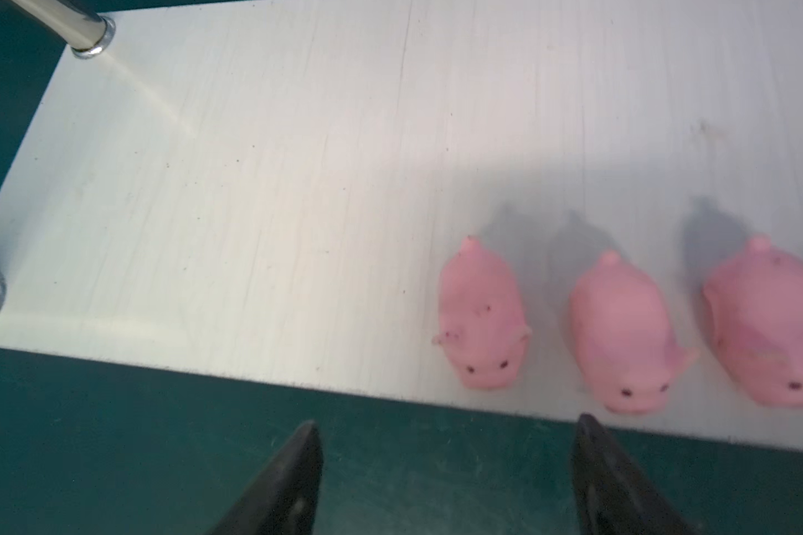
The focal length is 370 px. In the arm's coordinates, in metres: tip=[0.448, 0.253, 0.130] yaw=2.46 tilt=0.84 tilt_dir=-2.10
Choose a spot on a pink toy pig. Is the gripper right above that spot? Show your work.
Pink toy pig: at (787, 349)
Going straight down, the gripper lands at: (457, 418)
Error right in the image ≈ 0.102 m
Error up in the image ≈ 0.019 m
Image right, in the arm's axes = (cos(yaw), sin(yaw)) = (cos(2.46), sin(2.46)) = (-0.777, 0.630)
Image up, in the arm's axes = (-sin(yaw), cos(yaw)) = (-0.630, -0.777)
Move = error right × image right + error up × image up = 0.102 × (-0.777, 0.630) + 0.019 × (-0.630, -0.777) = (-0.091, 0.049) m
Goal = tip + move = (0.448, 0.253) + (-0.091, 0.049) = (0.357, 0.302) m
Distance to move = √((-0.091)² + 0.049²) = 0.103 m
Lined up (within 0.02 m)? 0.103 ≥ 0.02, so no
